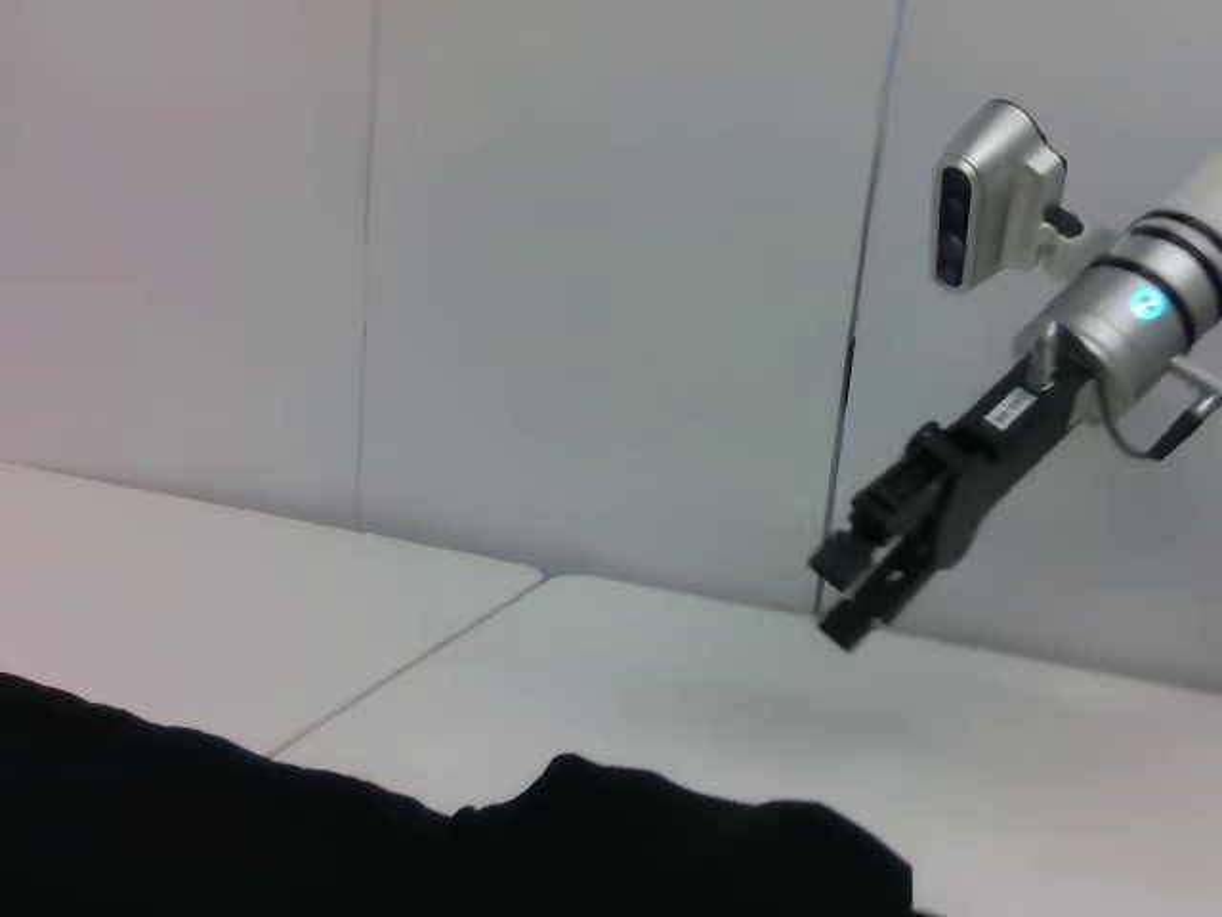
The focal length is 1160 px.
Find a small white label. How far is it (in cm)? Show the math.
Position in the image: (1020, 400)
Edge pixels: (993, 425), (1027, 391)
Size in the image = sqrt((1027 - 993)^2 + (425 - 391)^2) = 48 px
Real size ≈ 2.4 cm
Depth = focal length * real size / size in the image = 1160 * 2.4 / 48 = 58.0 cm
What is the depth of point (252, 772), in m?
0.527
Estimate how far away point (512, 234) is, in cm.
87.8
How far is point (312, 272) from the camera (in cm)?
93.4
